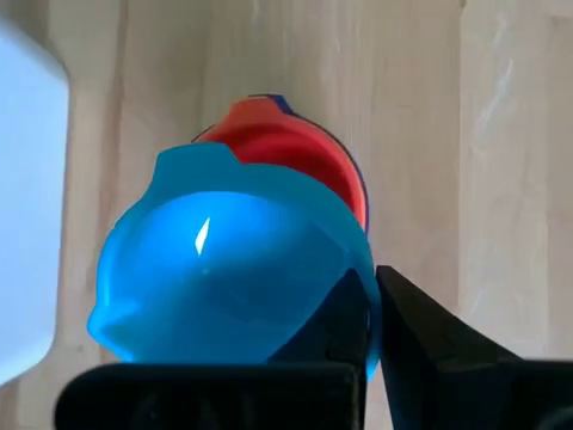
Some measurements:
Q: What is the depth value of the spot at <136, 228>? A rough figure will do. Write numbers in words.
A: eleven centimetres
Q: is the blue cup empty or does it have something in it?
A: Looks empty
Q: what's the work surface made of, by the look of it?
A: It looks like light-coloured wood.
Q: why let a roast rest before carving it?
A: Resting lets the juices settle so less runs out when you cut it.
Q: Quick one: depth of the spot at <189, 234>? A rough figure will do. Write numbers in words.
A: twelve centimetres
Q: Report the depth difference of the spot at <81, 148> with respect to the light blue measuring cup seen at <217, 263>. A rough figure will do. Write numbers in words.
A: eleven centimetres
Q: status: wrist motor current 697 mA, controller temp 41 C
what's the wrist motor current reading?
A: 697 mA
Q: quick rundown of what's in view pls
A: A black gripper at the bottom edge is at the rim of a shiny blue cup. Beneath it is a red cup with a dark blue edge showing around it, on a light wood surface. A pale, round-cornered object is partly visible at the left edge.
